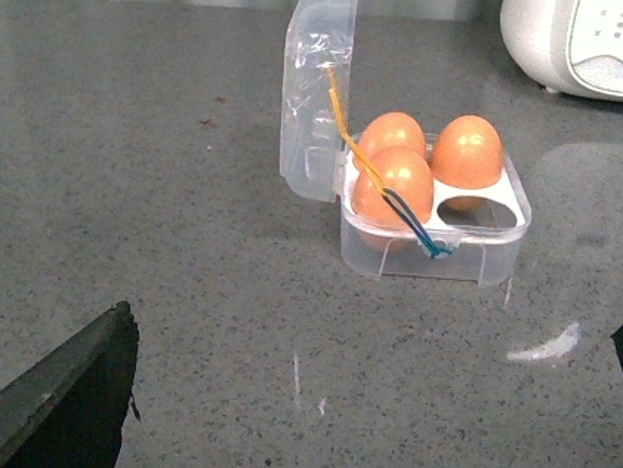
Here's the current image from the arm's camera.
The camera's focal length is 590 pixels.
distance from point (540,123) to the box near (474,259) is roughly 23.4cm
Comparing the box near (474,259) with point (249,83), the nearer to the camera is the box near (474,259).
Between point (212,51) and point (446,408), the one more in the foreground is point (446,408).
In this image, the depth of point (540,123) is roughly 48.5cm.
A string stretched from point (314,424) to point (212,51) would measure 45.8cm.
